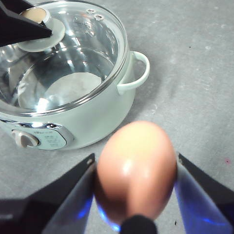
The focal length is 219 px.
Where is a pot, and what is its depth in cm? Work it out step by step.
Location: (87, 117)
Edge pixels: (4, 129), (123, 25)
Apparent size = √((123 - 4)² + (129 - 25)²) = 158 px
Physical size ≈ 24.1 cm
Distance = focal length · physical size / apparent size = 219 · 24.1 / 158 = 33.4 cm
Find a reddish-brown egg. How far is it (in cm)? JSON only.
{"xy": [136, 166], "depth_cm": 9.9}
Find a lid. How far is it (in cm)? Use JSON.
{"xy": [78, 54], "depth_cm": 44.3}
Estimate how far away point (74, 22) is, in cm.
39.8
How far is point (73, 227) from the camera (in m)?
0.091
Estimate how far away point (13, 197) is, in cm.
36.5
